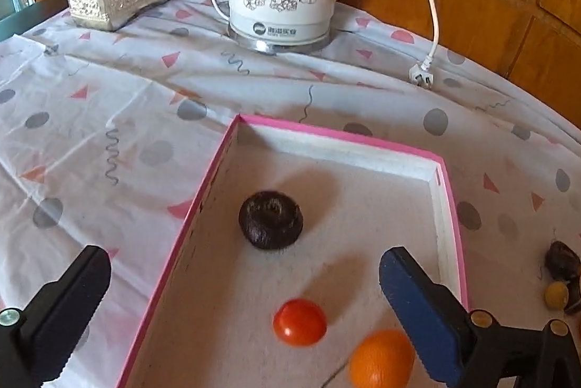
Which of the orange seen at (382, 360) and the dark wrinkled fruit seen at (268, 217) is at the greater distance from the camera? The dark wrinkled fruit
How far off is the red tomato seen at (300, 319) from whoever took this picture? 15.6 centimetres
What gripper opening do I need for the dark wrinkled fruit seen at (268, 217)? 4.1 centimetres
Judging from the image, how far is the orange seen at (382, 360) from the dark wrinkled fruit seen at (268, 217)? 11.2 centimetres
